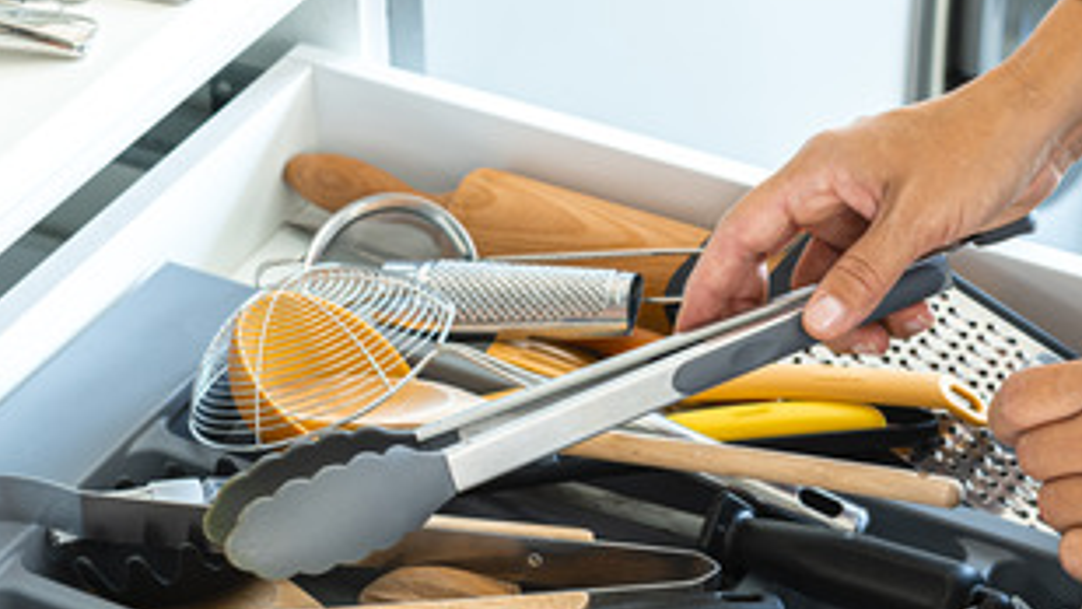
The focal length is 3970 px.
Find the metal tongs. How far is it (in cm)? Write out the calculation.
Position in the image: (491, 439)
Endpoints: (204, 537), (1024, 222)
Size in the image = sqrt((1024 - 204)**2 + (537 - 222)**2) = 878 px
True size ~ 30.1 cm
Depth = focal length * true size / size in the image = 3970 * 30.1 / 878 = 136.1 cm
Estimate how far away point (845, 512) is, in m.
1.47
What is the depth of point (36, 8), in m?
1.51
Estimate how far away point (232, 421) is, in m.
1.47
